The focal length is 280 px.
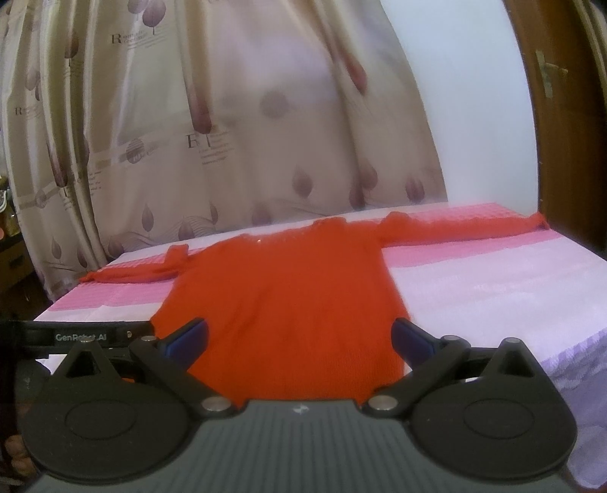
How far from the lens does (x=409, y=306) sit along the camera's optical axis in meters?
0.346

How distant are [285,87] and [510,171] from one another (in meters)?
0.752

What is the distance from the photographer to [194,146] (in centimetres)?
75.1

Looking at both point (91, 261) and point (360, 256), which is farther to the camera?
point (91, 261)

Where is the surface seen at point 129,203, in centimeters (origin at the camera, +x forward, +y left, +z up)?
(80.7, 59.8, 17.2)

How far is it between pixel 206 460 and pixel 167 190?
90.7 centimetres

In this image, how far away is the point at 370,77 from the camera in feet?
2.096

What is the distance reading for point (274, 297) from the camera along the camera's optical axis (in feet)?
1.421

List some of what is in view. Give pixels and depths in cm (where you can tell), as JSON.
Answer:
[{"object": "white wall", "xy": [474, 114], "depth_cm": 67.5}, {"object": "brown wooden door", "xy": [569, 114]}]

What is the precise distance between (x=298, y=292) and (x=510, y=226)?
0.465m

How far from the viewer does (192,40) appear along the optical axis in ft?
1.894

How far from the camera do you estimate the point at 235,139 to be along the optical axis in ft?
2.421

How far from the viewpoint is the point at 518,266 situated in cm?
36.0

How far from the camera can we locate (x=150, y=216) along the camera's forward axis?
0.840 m

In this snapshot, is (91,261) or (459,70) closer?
(459,70)

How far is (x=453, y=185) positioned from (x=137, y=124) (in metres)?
0.998

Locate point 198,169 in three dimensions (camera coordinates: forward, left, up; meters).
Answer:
(0.777, 0.326, 0.255)

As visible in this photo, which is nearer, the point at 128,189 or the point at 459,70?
the point at 459,70
